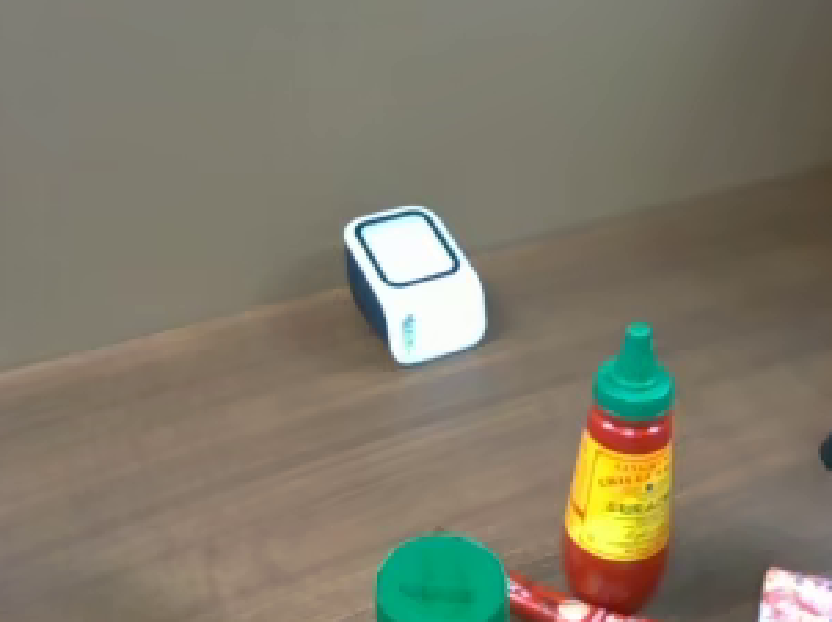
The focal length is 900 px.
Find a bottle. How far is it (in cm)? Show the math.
Location: (621, 494)
Opposite edges: (576, 462), (672, 471)
Apparent size = √((672 − 576)² + (471 − 462)²) = 96 px
Physical size ≈ 5.0 cm
Depth = focal length × physical size / apparent size = 900 × 5.0 / 96 = 46.9 cm
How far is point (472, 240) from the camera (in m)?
0.899
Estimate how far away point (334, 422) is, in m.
0.676
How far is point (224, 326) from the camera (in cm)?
80.0
